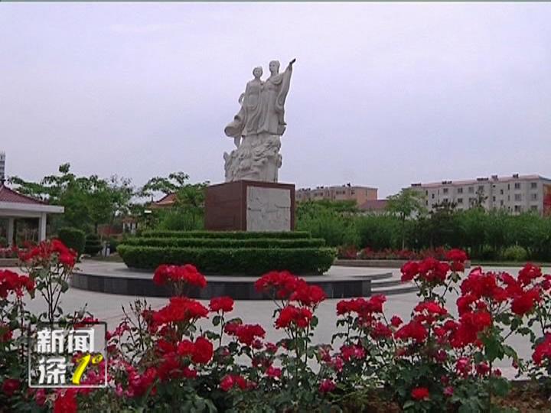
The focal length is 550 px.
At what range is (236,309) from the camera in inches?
279

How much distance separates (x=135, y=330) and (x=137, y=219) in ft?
86.3

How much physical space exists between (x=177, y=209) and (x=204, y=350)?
2290 centimetres

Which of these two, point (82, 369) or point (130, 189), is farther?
point (130, 189)

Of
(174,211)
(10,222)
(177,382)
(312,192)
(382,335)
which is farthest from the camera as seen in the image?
(312,192)

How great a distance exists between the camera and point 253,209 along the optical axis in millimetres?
11328

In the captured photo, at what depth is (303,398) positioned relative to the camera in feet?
7.98

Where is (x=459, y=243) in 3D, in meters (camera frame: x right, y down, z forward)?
(7.53, 1.52, 22.69)

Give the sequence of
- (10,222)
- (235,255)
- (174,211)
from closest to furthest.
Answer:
(235,255) → (174,211) → (10,222)

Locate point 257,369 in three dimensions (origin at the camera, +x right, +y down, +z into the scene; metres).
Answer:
(-0.08, 0.76, 2.59)

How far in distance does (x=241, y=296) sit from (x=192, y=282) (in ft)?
17.8

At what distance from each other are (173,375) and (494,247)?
21950mm

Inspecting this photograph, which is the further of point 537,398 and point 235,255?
point 235,255

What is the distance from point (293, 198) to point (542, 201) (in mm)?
50684

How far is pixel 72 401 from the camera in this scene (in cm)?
198

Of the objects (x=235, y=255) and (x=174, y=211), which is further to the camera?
(x=174, y=211)

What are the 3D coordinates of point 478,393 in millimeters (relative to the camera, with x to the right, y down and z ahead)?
(918, 845, 2504)

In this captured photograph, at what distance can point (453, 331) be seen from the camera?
2.61 metres

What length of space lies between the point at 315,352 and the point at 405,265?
0.82 m

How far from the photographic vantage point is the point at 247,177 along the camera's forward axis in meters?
12.8

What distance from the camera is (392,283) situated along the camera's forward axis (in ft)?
33.1

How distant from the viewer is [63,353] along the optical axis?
8.55 feet

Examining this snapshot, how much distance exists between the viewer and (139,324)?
271cm
